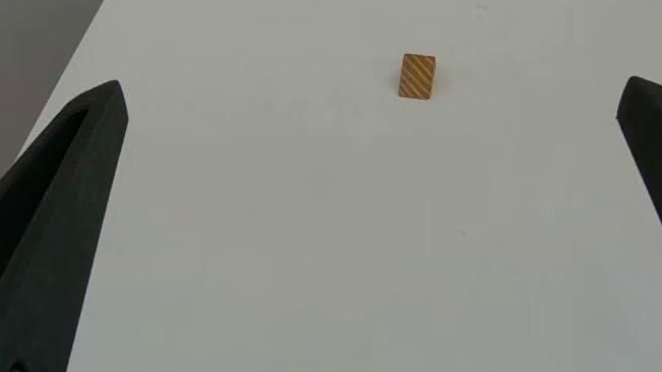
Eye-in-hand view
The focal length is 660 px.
Tell me the distance from the camera to pixel column 71, row 172. Answer in millimetres. A rough figure will do. Just the number.
93
Estimate how far from the lens pixel column 608, row 79 is. Answer in millimetres. A rough figure will do. Just the number.
524
Seen from the camera, which is farther off, pixel column 456, row 325 or pixel column 376, row 117?
pixel column 376, row 117
Work out how far pixel column 520, row 228 is from the camera's viewpoint. Answer in millimetres. A rough figure will do. Just the number.
419
Estimate the distance from the camera to pixel column 194, row 238. Answer in millimetres. A rough figure will do. Just the number.
419
Pixel column 327, row 40: less than 960 mm from camera? Write 1 for yes and 0 for no.
1
Please estimate how far pixel column 456, row 325 lies from pixel column 71, row 172. Answer in millimetres. A rough figure will do. Just the number.
309
Length of the straight line joining pixel column 194, row 238 and pixel column 376, row 117 in millimetres? A rough figure will do. Just the number.
167
